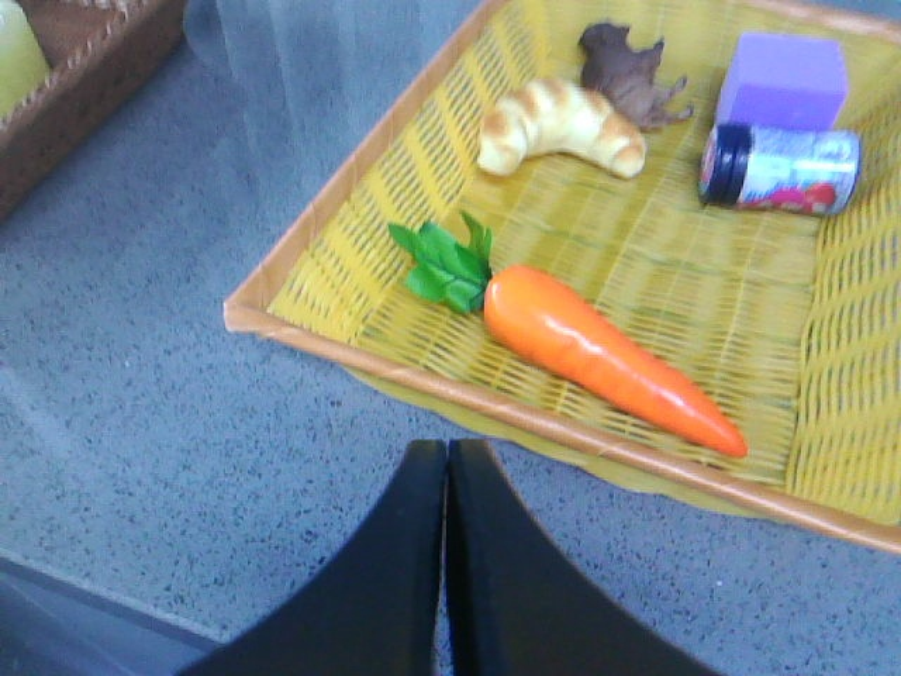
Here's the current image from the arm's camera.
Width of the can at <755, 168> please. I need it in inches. 2 inches
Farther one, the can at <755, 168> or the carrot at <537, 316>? the can
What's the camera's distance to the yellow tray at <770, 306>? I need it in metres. 0.38 metres
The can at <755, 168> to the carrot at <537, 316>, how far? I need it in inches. 7 inches
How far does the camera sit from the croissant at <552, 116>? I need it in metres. 0.43 metres
